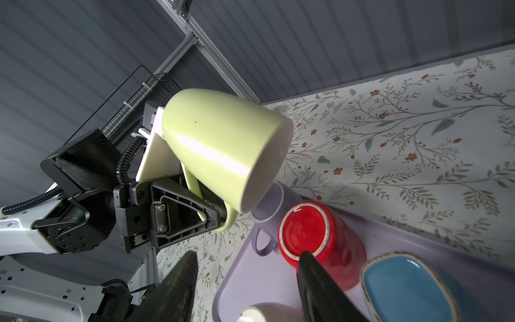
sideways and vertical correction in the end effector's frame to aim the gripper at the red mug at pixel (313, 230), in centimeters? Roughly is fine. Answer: Right 8 cm, then down 8 cm
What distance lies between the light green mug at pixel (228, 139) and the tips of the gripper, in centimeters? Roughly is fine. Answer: 7 cm
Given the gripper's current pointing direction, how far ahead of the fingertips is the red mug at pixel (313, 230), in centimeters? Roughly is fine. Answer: 9 cm
